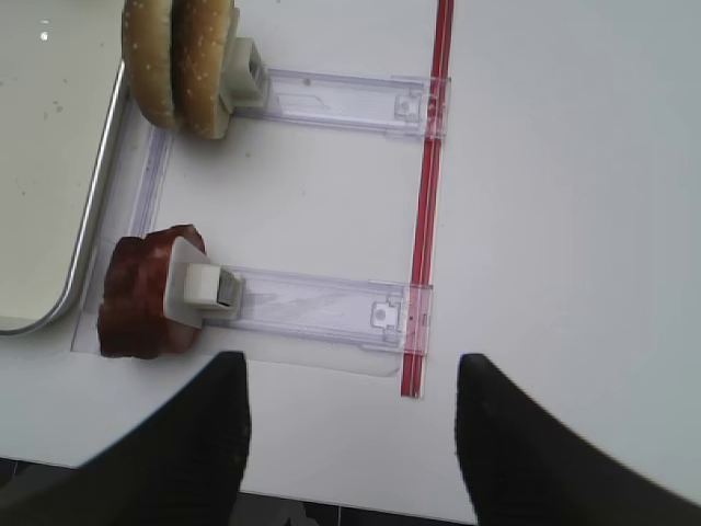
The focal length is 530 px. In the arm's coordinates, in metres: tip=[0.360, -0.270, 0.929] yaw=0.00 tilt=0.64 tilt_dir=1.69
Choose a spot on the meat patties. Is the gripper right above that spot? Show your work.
Meat patties: at (137, 295)
Spot straight below the gripper: (376, 388)
Offset right in the picture: about -0.105 m
Offset up in the picture: about 0.041 m
Picture right, in the arm's axes = (cos(yaw), sin(yaw)) = (cos(0.00), sin(0.00)) = (1.000, 0.000)
Picture up, in the arm's axes = (-sin(yaw), cos(yaw)) = (0.000, 1.000)
Move = offset right * picture right + offset up * picture up = -0.105 * (1.000, 0.000) + 0.041 * (0.000, 1.000) = (-0.105, 0.041) m
Goal = tip + move = (0.360, -0.270) + (-0.105, 0.041) = (0.255, -0.229) m
Length of the move = sqrt((-0.105)^2 + 0.041^2) = 0.113 m
Lined up (within 0.02 m)? 0.113 >= 0.02, so no
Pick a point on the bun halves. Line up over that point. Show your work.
Bun halves: at (180, 60)
Spot straight below the gripper: (376, 388)
Offset right in the picture: about -0.091 m
Offset up in the picture: about 0.153 m
Picture right, in the arm's axes = (cos(yaw), sin(yaw)) = (cos(0.00), sin(0.00)) = (1.000, 0.000)
Picture up, in the arm's axes = (-sin(yaw), cos(yaw)) = (0.000, 1.000)
Move = offset right * picture right + offset up * picture up = -0.091 * (1.000, 0.000) + 0.153 * (0.000, 1.000) = (-0.091, 0.153) m
Goal = tip + move = (0.360, -0.270) + (-0.091, 0.153) = (0.269, -0.117) m
Length of the move = sqrt((-0.091)^2 + 0.153^2) = 0.178 m
Already lined up (within 0.02 m)? 0.178 >= 0.02, so no
